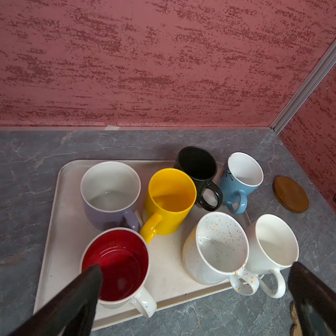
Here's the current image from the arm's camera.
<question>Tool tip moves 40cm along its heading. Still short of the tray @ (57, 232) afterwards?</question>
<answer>nope</answer>
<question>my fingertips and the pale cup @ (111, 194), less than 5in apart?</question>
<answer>nope</answer>
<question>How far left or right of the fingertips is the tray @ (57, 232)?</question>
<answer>left by 22.0cm</answer>
